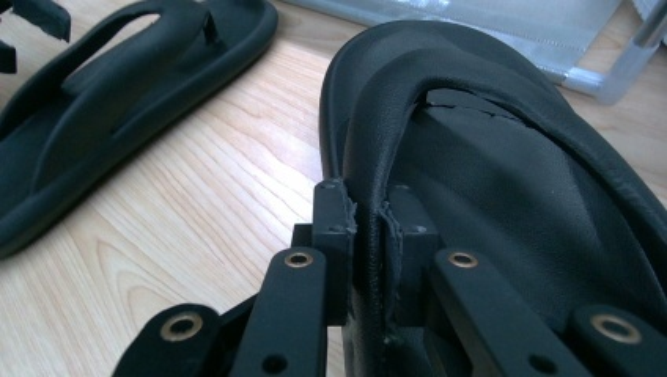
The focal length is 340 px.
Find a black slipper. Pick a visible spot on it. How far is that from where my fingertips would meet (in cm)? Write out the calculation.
Where the fingertips would meet: at (359, 208), depth ≈ 11.2 cm
Black slipper: at (84, 113), depth ≈ 20.5 cm
Forward = object depth − fingertip depth = 20.5 − 11.2 = 9.3 cm
Right of the fingertips ≈ -15.9 cm
Down from the fingertips ≈ -5.1 cm
Total distance = √(forward² + right² + down²) = √(9.3² + (-15.9)² + (-5.1)²) = 19.1 cm
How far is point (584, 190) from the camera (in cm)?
12.6
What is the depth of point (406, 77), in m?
0.111
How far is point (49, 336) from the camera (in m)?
0.186
